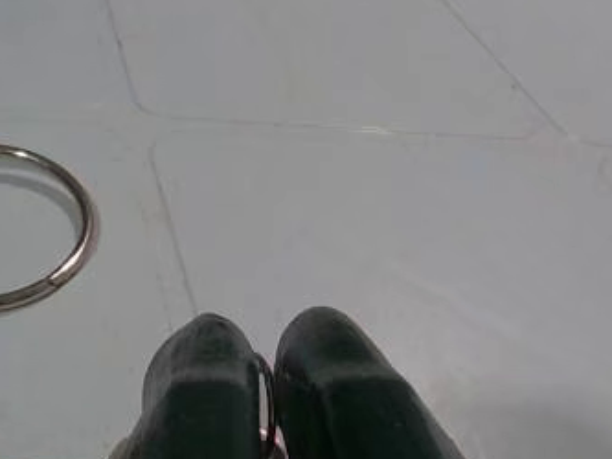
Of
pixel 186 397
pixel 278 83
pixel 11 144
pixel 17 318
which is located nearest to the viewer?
pixel 186 397

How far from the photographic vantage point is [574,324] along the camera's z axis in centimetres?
15.5

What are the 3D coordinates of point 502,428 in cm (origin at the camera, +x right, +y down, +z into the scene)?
(3.4, 3.5, 13.1)

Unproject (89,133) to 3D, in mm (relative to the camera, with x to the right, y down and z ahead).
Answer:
(-49, -22, 165)

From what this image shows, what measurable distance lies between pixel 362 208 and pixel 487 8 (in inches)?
4.76

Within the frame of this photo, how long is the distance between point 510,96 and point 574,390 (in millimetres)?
100

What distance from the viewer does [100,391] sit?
116 mm

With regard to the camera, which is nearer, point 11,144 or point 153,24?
point 11,144

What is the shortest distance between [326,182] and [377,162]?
0.66 inches

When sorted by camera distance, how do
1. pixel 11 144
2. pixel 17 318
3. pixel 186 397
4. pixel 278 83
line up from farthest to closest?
pixel 278 83
pixel 11 144
pixel 17 318
pixel 186 397

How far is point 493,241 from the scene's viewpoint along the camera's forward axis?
6.61 inches

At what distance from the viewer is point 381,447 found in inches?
2.66

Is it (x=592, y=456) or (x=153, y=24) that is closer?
(x=592, y=456)

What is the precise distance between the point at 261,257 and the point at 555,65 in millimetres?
132

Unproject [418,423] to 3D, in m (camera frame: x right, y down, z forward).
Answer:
(0.011, 0.018, 0.071)

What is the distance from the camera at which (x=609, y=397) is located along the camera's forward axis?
0.142 metres

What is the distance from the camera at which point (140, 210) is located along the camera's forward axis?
15.0cm

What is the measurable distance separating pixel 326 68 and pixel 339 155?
0.125 ft

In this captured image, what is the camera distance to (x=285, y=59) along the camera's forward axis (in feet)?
0.679

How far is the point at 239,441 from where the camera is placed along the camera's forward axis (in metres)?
0.070

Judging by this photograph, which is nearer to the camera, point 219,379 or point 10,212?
point 219,379

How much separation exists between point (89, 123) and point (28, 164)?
0.064ft

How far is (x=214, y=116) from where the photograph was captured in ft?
0.590
